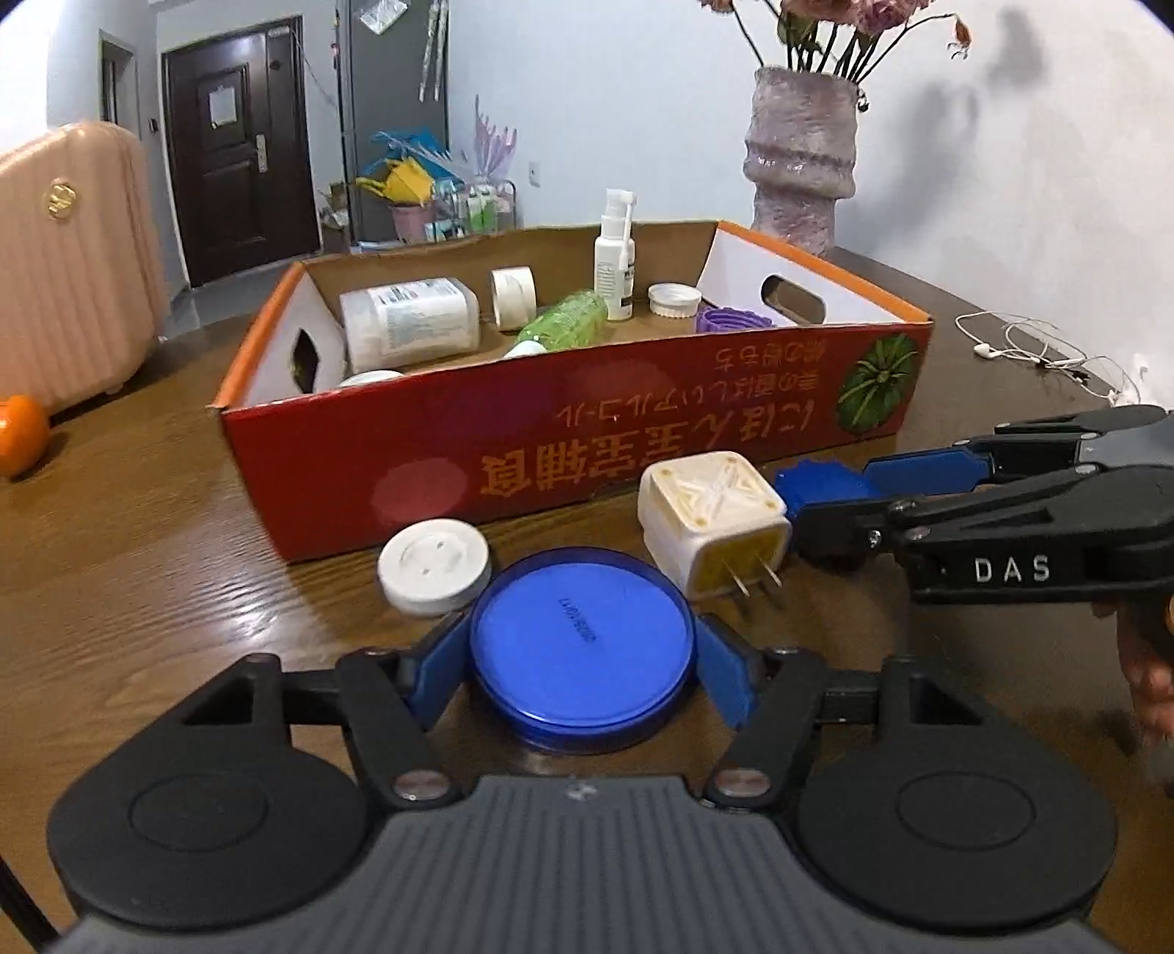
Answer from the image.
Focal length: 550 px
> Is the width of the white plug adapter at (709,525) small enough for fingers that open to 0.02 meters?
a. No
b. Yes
a
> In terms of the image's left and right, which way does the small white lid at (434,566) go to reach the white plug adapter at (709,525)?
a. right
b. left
a
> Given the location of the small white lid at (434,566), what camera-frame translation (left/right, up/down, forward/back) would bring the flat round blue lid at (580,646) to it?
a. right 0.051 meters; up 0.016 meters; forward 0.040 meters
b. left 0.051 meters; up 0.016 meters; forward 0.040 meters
b
